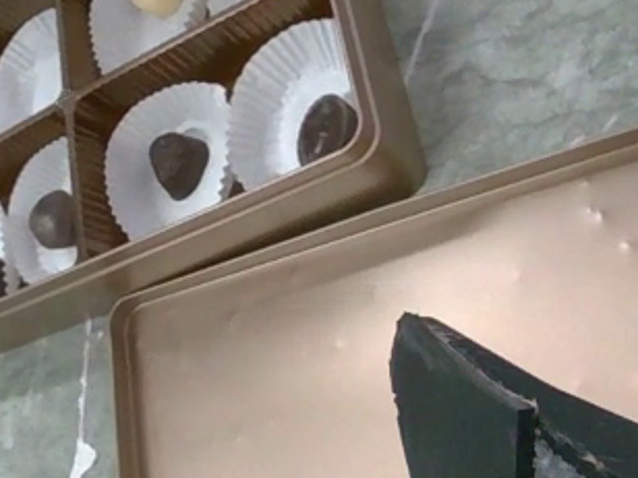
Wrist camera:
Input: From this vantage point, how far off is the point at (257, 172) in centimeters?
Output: Estimated at 42.7 cm.
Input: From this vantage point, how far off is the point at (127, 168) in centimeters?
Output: Estimated at 46.5 cm.
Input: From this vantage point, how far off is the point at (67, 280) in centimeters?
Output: Estimated at 43.1 cm.
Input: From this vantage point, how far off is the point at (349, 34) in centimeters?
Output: Estimated at 38.3 cm.
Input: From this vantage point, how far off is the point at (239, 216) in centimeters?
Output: Estimated at 39.4 cm.
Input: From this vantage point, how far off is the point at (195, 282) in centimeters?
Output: Estimated at 44.3 cm.
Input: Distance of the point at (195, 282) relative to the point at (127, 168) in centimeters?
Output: My estimate is 7.4 cm.
